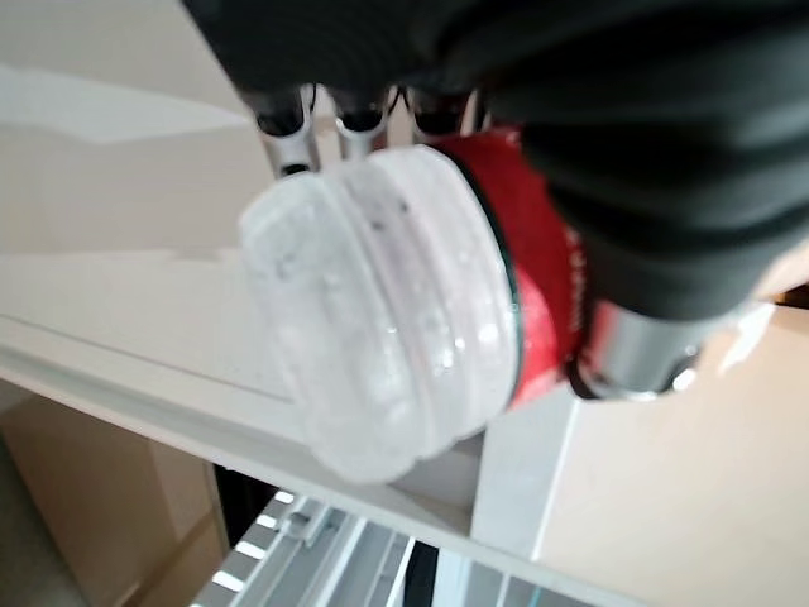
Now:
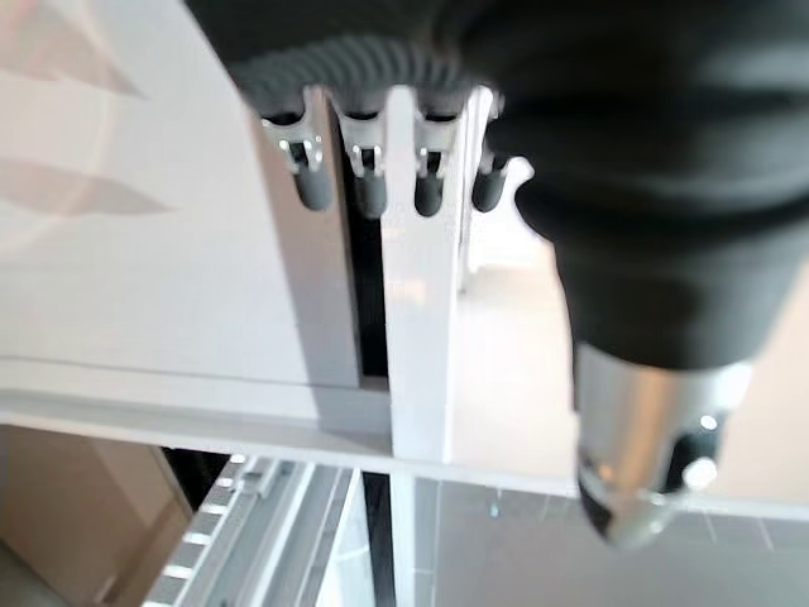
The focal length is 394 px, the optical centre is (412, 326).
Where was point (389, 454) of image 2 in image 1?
[466, 534]
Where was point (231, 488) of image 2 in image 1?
[275, 529]
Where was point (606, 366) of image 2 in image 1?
on the gripper
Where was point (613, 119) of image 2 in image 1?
on the gripper
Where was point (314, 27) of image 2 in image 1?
on the gripper
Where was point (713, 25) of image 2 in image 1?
on the gripper
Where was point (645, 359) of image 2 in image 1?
on the gripper
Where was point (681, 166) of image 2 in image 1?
on the gripper
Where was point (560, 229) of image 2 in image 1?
on the gripper
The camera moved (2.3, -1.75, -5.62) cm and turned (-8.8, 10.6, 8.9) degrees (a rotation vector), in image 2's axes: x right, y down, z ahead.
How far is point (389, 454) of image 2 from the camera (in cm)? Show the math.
In image 1: (466, 534)
Lens distortion: small
Corrected for the turn = (466, 534) rotated by (8.8, -10.6, -8.9) degrees = (416, 455)
Parallax in x = 416 - 389 = 27 px
Pixels from centre = 416 - 412 = 4 px
Depth = (focal length * move right - pixels from centre * move ahead) / parallax = (394 * 2.3 - 4 * (-5.62)) / 27 = (906.2 - (-22.48)) / 27 = 928.68 / 27 = 34.4 cm
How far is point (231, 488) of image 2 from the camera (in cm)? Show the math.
In image 1: (275, 529)
Lens distortion: small
Corrected for the turn = (275, 529) rotated by (8.8, -10.6, -8.9) degrees = (230, 493)
Parallax in y = 493 - 488 = 5 px, too small to triangulate
Estimated depth: about 41.8 cm
